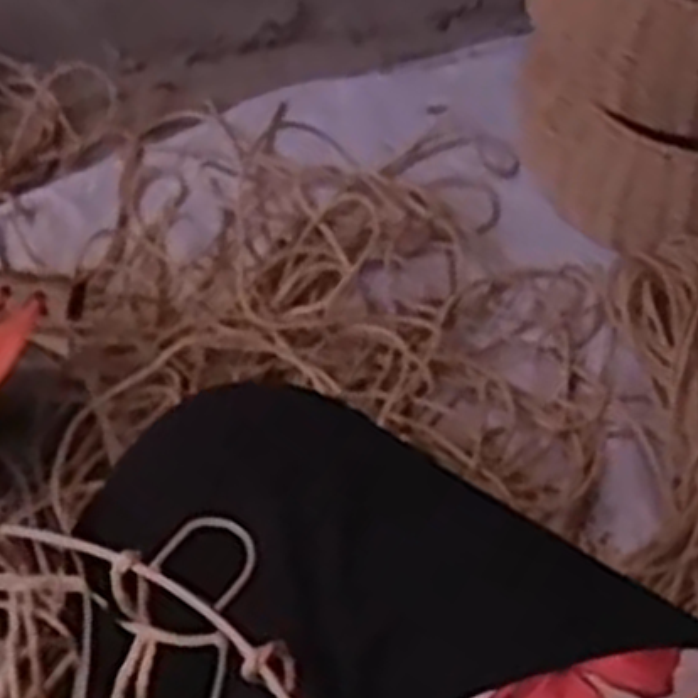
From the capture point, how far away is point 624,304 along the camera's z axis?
3.418 feet

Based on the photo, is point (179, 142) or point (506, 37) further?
point (506, 37)

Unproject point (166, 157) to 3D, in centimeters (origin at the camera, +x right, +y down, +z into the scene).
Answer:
(-17.0, -18.1, 124.6)

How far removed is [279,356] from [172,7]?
458mm

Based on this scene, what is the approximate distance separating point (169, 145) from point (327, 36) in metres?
0.235

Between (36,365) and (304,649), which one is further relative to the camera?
(36,365)

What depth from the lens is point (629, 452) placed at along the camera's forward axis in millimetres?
1038

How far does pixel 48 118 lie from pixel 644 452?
668 millimetres

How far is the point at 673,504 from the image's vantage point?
102.0 cm

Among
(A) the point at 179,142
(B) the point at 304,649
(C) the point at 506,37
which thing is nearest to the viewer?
(B) the point at 304,649

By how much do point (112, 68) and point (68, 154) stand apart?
0.465 feet

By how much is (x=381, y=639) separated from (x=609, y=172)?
0.790 m

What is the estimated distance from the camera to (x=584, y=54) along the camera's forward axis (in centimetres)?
109.4

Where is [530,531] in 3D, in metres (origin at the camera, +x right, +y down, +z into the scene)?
(0.069, 0.069, 0.486)

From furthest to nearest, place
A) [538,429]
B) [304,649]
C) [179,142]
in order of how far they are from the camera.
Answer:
[179,142], [538,429], [304,649]

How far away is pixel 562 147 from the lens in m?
1.176

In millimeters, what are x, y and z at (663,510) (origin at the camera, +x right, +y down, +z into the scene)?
(251, 129, 1014)

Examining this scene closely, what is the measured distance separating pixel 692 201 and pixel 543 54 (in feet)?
0.606

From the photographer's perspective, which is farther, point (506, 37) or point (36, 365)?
point (506, 37)

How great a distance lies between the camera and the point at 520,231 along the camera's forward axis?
4.428 ft

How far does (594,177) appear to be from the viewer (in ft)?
3.865

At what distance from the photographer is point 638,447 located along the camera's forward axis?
1.041 meters

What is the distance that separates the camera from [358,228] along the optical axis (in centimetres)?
117.4
